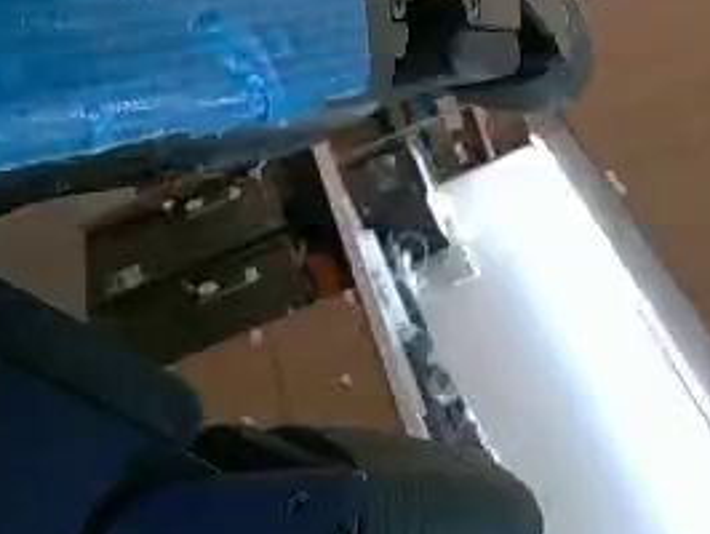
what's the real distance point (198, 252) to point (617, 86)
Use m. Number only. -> 1.39
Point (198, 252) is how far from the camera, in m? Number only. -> 3.29
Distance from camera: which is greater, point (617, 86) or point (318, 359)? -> point (617, 86)
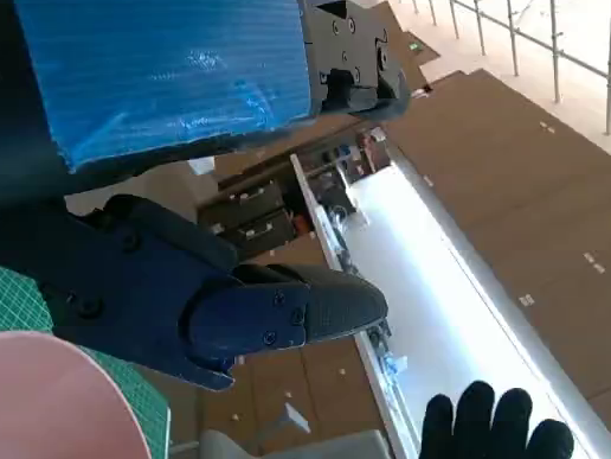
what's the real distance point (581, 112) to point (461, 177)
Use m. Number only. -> 1.20
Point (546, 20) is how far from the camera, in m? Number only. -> 3.55
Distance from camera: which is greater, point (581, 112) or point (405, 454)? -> point (581, 112)
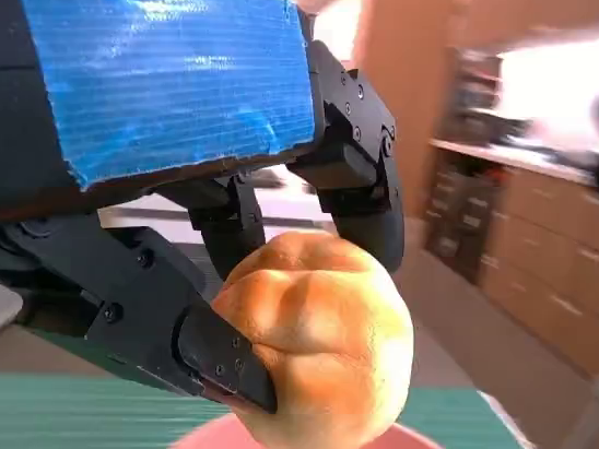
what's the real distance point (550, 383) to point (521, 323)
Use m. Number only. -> 0.50
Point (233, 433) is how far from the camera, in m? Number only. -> 0.25
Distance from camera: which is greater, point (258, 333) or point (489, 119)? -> point (489, 119)
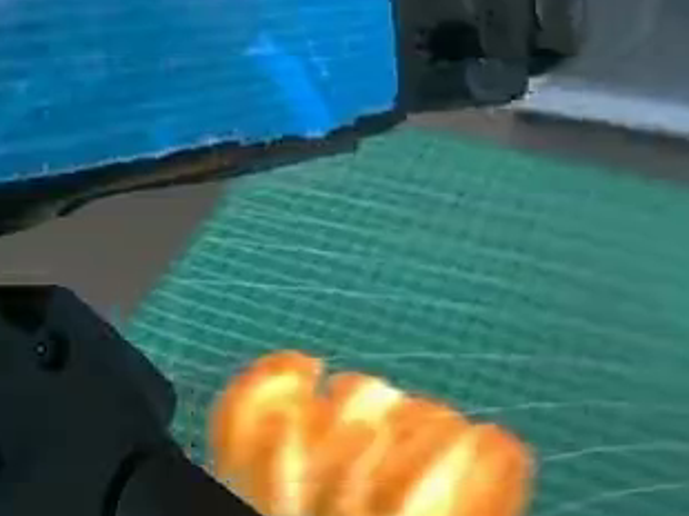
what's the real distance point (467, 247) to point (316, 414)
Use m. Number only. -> 0.14
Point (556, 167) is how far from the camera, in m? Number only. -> 0.44
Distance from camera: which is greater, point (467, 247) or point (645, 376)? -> point (467, 247)
